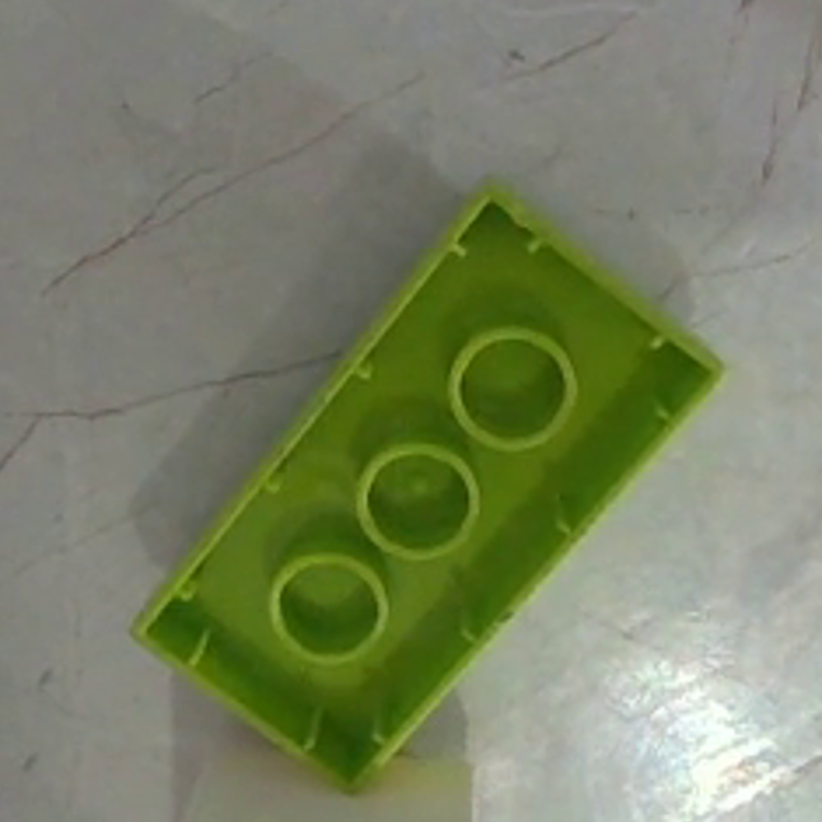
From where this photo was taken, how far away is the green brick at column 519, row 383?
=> Around 14.6 cm
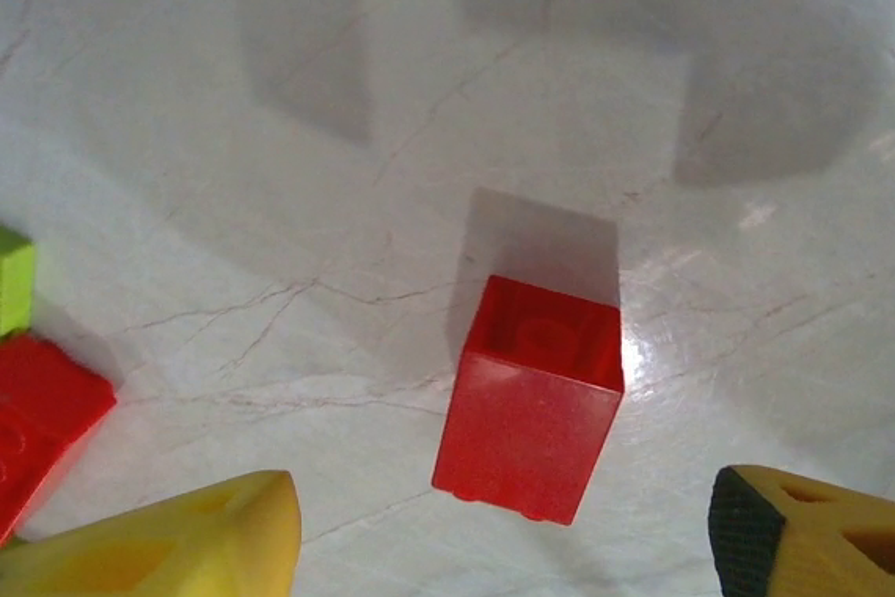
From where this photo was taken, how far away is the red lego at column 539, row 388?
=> Around 11.8 cm
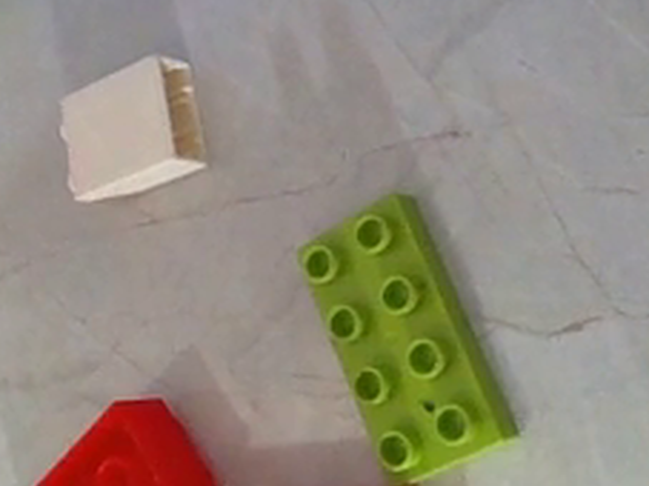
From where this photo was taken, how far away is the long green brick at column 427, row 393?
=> Around 25.9 cm
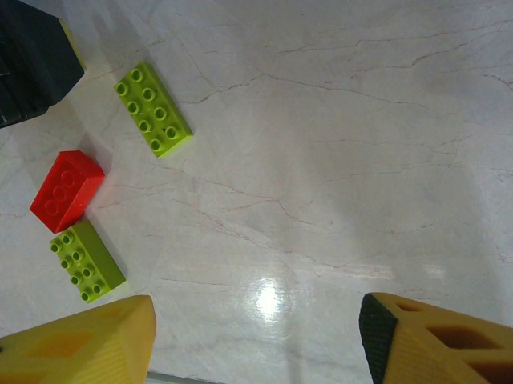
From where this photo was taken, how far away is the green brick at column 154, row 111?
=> Around 22.3 cm
